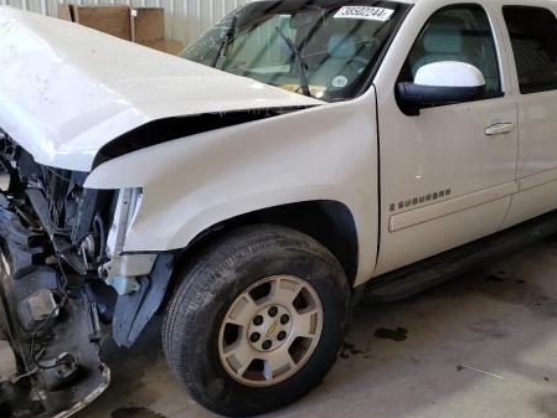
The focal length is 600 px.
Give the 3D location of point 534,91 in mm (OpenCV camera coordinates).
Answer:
(1419, -654, 3252)

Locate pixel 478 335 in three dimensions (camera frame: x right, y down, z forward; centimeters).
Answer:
(107, 67, 317)

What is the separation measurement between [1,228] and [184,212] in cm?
129

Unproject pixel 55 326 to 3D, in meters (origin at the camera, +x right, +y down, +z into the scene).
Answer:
(-0.96, 0.50, 2.63)

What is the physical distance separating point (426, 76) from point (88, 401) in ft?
5.99

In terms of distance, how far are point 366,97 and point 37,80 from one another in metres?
1.31

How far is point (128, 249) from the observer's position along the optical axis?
2031 millimetres

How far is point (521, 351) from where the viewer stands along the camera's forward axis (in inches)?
119

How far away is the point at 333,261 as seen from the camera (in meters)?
2.43

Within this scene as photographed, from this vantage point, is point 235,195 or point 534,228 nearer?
point 235,195

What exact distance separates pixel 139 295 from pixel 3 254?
3.78 ft

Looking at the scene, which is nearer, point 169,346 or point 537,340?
point 169,346

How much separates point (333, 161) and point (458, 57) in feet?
3.53

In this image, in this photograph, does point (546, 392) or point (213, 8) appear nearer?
point (546, 392)

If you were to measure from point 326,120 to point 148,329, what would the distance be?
1547mm

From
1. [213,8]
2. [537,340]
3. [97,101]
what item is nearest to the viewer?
[97,101]

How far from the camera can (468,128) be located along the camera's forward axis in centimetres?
285

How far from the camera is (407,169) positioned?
262 cm

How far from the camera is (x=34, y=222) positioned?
286cm

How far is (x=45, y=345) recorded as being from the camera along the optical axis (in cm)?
255

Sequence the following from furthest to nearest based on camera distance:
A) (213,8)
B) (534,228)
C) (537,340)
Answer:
(213,8)
(534,228)
(537,340)

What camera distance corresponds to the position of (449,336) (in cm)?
315

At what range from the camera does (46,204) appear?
270cm
